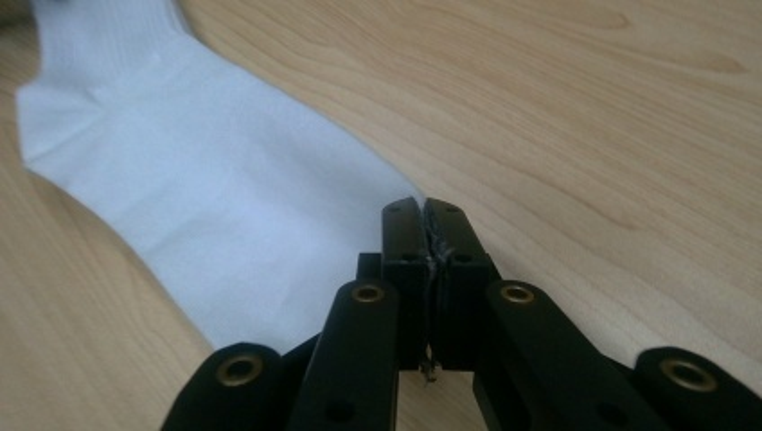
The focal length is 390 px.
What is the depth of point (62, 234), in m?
0.16
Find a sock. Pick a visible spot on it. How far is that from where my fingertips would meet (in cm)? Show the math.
Where the fingertips would meet: pixel (411, 238), depth ≈ 11.2 cm
Sock: pixel (236, 187), depth ≈ 16.1 cm
Ahead = object depth - fingertip depth = 16.1 - 11.2 = 4.9 cm
Right of the fingertips ≈ -6.8 cm
Down from the fingertips ≈ -1.8 cm
Straight-line distance = sqrt(ahead^2 + right^2 + down^2) = sqrt(4.9^2 + (-6.8)^2 + (-1.8)^2) = 8.6 cm
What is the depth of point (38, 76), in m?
0.20
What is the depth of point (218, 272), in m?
0.14
